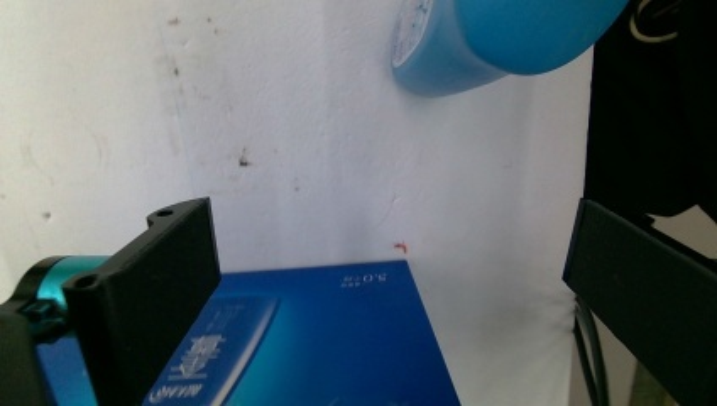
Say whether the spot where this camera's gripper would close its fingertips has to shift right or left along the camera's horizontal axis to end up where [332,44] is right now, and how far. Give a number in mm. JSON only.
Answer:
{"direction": "left", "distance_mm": 28}

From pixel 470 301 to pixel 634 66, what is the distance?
0.279 meters

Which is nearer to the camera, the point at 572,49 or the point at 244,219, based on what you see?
the point at 572,49

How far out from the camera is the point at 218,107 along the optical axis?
259 mm

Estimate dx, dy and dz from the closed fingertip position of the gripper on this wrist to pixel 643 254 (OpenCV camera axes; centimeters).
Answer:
(4.9, 0.9, -3.6)

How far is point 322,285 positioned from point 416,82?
14.9 centimetres

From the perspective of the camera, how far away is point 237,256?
0.288 metres

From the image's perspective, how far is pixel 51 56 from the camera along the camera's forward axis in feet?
0.811

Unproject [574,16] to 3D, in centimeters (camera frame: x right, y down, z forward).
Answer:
(5.6, -4.9, 9.5)

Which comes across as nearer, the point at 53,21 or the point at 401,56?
the point at 401,56

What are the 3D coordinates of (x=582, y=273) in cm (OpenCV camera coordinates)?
(5.8, 1.8, 9.4)

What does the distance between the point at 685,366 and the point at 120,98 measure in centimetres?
31.3

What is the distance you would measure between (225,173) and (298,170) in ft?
0.176

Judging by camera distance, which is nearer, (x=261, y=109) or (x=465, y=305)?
(x=261, y=109)

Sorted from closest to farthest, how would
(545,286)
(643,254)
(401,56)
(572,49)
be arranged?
(643,254), (572,49), (401,56), (545,286)

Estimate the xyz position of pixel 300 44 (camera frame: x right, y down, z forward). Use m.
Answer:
(-0.040, -0.109, 0.251)

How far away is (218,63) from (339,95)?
0.280 ft

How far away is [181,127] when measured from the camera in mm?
262

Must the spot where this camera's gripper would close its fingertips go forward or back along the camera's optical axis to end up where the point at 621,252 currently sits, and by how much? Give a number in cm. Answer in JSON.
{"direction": "back", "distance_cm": 3.0}

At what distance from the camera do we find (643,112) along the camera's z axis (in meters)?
0.351

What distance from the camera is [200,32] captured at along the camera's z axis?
0.247m

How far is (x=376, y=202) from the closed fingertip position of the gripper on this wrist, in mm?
170

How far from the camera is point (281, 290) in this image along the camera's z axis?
0.255 metres

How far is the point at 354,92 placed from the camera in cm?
26.1

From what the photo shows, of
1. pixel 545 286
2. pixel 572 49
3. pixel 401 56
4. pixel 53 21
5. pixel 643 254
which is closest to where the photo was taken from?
pixel 643 254

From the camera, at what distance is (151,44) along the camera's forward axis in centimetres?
24.7

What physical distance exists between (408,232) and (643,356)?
0.213 m
